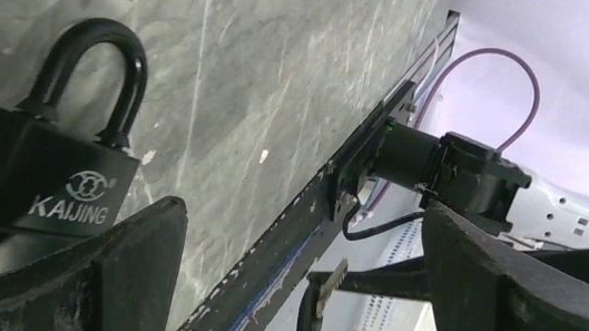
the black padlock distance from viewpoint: 141 mm
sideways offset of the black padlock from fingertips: Left by 76 mm
